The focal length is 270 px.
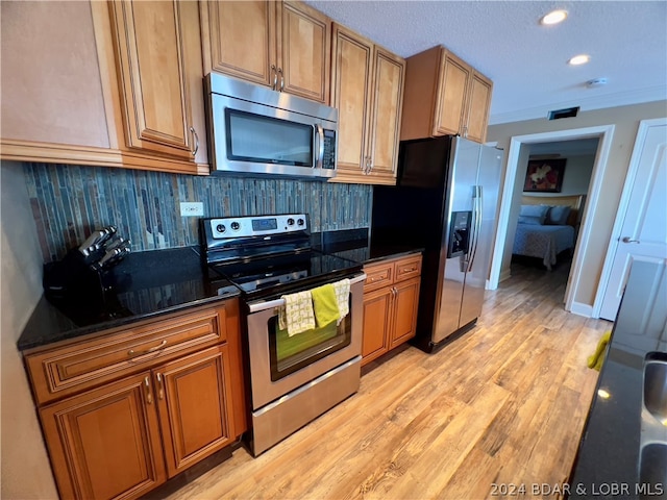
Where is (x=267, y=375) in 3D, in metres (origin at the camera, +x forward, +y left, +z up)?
(1.33, 0.32, -0.62)

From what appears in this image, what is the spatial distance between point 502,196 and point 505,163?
0.42 metres

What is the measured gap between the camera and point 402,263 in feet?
6.63

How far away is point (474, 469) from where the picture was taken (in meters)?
1.37

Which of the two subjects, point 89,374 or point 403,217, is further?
point 403,217

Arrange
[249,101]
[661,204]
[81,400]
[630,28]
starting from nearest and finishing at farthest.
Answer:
[81,400]
[249,101]
[630,28]
[661,204]

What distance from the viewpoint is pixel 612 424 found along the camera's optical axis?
0.56 m

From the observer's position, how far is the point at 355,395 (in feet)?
6.04

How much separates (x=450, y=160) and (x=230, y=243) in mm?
1591

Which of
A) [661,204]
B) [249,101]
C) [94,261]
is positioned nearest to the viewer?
[94,261]

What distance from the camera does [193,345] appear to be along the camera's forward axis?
1.12 m

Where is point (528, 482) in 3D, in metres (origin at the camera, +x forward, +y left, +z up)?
(1.32, -0.95, -1.14)

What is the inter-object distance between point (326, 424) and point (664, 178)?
12.2 feet

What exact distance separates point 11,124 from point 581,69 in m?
3.38

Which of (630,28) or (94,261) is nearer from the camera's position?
(94,261)

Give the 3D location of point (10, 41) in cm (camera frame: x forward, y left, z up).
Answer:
(76, 91, 59)

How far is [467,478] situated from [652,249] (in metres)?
3.04

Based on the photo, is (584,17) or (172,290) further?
(584,17)

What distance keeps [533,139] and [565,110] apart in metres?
0.37

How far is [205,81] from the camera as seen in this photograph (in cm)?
125

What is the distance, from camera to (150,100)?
1068mm

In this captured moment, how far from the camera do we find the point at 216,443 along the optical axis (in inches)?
50.7

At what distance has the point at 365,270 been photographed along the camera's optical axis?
1.77 m
